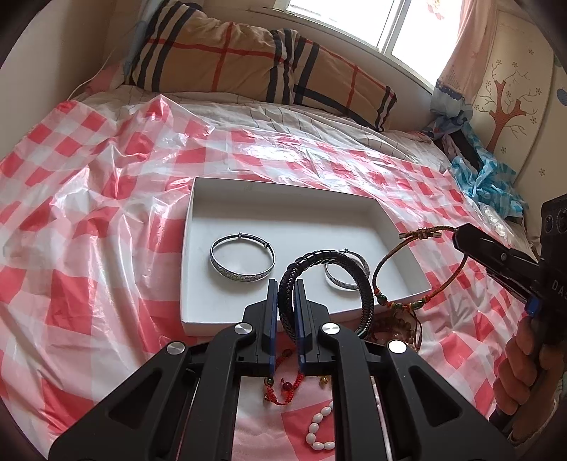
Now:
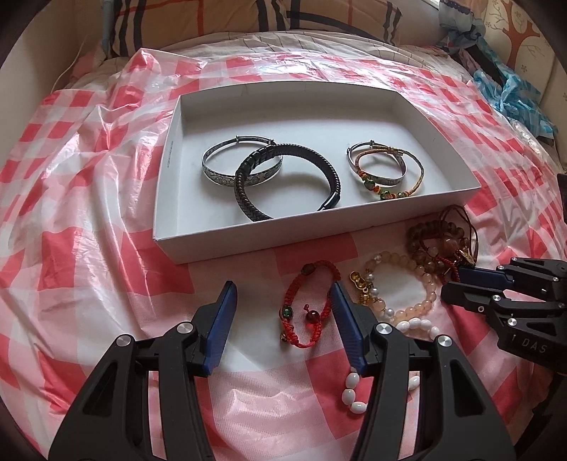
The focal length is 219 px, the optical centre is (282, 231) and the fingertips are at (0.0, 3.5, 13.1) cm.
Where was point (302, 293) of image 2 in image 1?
[280, 369]
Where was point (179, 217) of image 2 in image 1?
[188, 297]
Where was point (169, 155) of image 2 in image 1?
[186, 239]
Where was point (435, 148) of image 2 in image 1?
[397, 254]
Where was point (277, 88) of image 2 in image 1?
[276, 190]
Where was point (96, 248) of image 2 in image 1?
[110, 304]
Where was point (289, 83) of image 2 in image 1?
[286, 187]
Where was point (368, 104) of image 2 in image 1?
[348, 209]
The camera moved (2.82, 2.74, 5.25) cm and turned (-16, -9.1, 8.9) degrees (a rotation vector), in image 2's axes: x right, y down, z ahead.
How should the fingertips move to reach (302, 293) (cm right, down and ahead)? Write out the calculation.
In image 1: (280, 369)
Lens distortion: too large to triangulate
Depth: about 12.9 cm
Right of the camera = (x - centre x) * depth / focal length = (302 - 282) * 12.9 / 219 = 1.2 cm
Down from the camera = (y - centre y) * depth / focal length = (293 - 231) * 12.9 / 219 = 3.7 cm
From the fingertips = (right, down, depth) - fingertips = (1.2, 3.7, 12.9) - (0.0, 3.5, 13.1) = (1.2, 0.2, -0.2) cm
Between the fingers? yes
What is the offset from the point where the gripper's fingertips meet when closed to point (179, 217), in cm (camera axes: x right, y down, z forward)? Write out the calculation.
In image 1: (188, 297)
Lens distortion: significant, but it mostly cancels in the depth
Without the rotation = (188, 297) rotated by (16, 9.1, -8.9) degrees = (236, 242)
Parallax in x = 236 - 179 = 57 px
Pixels from centre = 236 - 282 = -46 px
Depth = (focal length * move right - pixels from centre * move ahead) / parallax = (219 * 2.82 - (-46) * 5.25) / 57 = (617.58 - (-241.5)) / 57 = 859.08 / 57 = 15.1 cm
Right of the camera: about -7.7 cm
Down from the camera: about -1.0 cm
From the fingertips = (right, down, depth) - fingertips = (-7.7, -1.0, 15.1) - (0.0, 3.5, 13.1) = (-7.7, -4.5, 2.0) cm
Between the fingers? no
